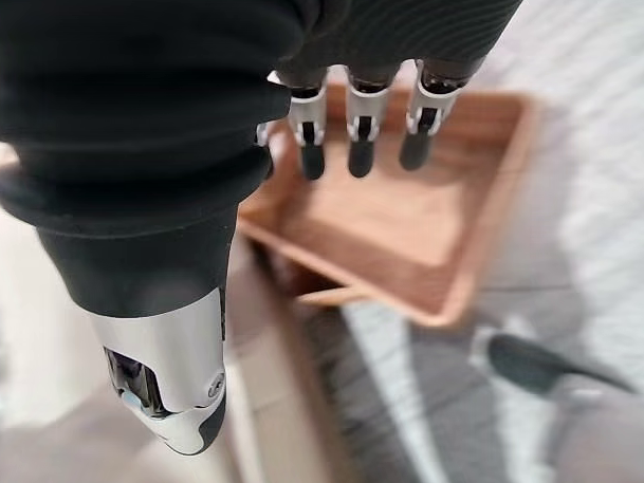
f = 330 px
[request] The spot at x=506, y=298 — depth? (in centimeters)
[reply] It's about 53.6 cm away.
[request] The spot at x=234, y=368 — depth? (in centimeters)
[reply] Close to 42.4 cm.
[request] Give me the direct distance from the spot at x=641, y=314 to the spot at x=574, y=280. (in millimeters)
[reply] They're about 85 mm apart.
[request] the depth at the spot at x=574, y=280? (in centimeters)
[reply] The depth is 50.4 cm.
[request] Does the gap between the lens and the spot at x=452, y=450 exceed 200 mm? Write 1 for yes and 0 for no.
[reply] 1
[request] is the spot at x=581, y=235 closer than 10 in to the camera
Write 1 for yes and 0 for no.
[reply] 0
